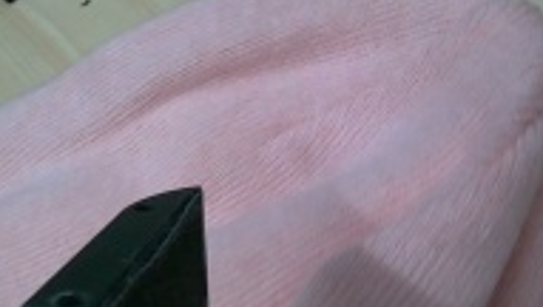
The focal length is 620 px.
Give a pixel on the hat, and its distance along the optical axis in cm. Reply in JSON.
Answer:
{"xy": [299, 208], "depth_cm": 14.3}

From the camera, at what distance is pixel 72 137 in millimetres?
187

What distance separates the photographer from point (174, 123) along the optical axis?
6.81 inches

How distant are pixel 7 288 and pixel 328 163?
0.088m

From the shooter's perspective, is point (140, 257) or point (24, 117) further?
point (24, 117)

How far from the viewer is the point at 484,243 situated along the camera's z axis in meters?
0.120

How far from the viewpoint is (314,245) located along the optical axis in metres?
0.135

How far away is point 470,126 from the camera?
0.129 metres

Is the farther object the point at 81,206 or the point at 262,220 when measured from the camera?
the point at 81,206

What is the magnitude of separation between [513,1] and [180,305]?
106mm

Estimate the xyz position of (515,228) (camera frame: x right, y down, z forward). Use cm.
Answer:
(5.1, 1.6, 12.3)

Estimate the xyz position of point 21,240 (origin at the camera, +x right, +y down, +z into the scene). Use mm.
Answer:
(-64, 23, 171)

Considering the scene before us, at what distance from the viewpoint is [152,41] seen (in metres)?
0.181

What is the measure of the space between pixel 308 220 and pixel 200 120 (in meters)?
0.047

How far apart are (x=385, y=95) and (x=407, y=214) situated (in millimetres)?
36

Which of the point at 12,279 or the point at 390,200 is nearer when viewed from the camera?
the point at 390,200

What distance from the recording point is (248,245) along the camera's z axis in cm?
14.3

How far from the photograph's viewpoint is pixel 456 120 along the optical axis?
13.2 centimetres
